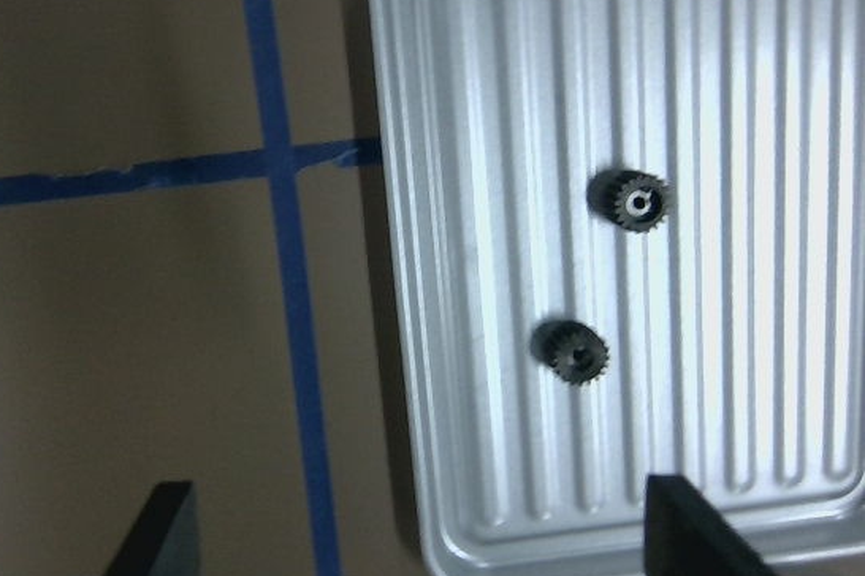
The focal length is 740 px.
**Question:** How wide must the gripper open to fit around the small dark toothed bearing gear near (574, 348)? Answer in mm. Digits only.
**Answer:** 23

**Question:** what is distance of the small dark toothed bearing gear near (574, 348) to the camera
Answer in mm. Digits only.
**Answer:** 270

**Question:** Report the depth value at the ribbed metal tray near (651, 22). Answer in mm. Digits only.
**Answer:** 260

